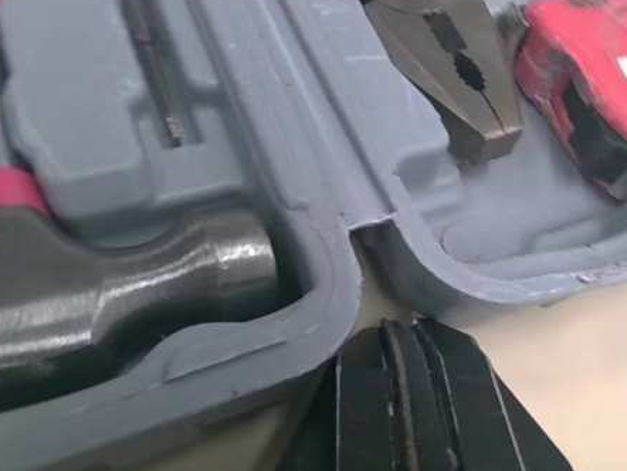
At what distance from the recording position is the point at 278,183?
0.09m

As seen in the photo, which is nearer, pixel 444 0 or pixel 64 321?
pixel 64 321

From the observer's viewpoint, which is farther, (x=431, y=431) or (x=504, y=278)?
(x=504, y=278)

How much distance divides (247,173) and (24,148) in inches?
1.29

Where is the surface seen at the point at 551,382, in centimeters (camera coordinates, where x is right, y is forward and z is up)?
(4.3, 9.7, -2.7)

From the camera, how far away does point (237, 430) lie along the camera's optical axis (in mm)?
86

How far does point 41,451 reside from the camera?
0.212 ft

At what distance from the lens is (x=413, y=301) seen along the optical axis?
0.09m

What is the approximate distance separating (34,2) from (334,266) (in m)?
0.07

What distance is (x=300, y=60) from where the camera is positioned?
104mm

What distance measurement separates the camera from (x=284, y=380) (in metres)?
0.07

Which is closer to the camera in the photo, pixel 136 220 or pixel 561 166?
pixel 136 220

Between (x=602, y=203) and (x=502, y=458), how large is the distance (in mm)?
69

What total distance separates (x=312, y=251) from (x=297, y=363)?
1.8cm

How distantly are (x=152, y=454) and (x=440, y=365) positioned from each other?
42mm

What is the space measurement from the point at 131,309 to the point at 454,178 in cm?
6.2

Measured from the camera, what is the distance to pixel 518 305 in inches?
3.29

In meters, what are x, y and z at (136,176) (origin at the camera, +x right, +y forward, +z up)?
(-0.027, 0.089, 0.009)

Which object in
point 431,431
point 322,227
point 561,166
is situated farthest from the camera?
point 561,166

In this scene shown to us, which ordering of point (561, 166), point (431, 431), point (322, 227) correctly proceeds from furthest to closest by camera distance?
point (561, 166) > point (322, 227) > point (431, 431)

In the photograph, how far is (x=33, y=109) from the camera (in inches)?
3.62

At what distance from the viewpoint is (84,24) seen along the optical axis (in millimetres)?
103

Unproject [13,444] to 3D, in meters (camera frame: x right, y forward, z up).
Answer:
(-0.034, 0.065, -0.024)
